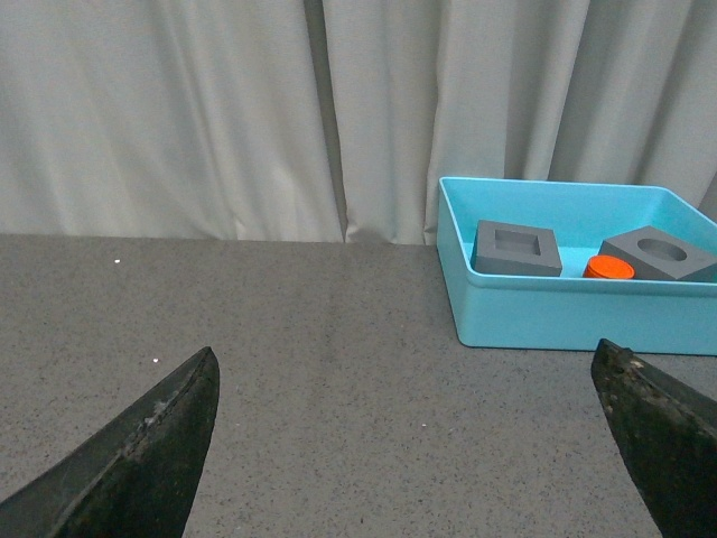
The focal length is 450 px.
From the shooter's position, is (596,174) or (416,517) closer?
(416,517)

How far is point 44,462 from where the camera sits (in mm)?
363

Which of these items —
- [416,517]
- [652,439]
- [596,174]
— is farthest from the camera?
[596,174]

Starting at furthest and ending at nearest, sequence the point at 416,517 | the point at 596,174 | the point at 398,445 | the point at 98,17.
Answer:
the point at 596,174 > the point at 98,17 > the point at 398,445 > the point at 416,517

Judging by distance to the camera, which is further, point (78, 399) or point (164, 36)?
point (164, 36)

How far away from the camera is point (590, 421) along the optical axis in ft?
1.363

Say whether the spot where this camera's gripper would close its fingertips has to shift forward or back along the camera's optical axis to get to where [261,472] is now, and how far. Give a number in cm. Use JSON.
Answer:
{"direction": "forward", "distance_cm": 26.1}

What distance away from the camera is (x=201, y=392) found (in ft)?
0.286

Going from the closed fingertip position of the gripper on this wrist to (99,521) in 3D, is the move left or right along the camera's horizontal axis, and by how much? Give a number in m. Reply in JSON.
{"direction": "left", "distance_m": 0.045}

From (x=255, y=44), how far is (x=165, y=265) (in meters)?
0.305

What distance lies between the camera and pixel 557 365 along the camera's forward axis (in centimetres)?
47.4

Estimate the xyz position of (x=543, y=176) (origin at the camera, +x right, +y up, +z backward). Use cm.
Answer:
(26.0, 13.9, -62.2)

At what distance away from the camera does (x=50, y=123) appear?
0.568m

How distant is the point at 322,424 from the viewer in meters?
0.403

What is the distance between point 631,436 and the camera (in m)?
0.087

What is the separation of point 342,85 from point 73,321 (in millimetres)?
411

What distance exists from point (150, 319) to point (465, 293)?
1.162ft

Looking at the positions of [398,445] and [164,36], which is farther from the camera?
[164,36]

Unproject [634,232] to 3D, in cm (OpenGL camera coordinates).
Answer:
(34.5, 5.4, -55.3)

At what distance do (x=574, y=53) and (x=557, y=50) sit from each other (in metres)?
0.020

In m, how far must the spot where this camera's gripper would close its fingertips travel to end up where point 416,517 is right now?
0.289

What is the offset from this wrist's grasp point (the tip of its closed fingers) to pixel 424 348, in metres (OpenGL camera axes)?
(0.062, -0.060, -0.387)

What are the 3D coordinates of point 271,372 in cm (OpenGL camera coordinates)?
(-8.7, -9.7, -45.2)

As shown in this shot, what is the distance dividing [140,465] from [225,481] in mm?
325

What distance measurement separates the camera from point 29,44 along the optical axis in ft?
1.697

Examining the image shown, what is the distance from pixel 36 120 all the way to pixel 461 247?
55.3 cm

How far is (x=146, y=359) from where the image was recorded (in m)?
0.461
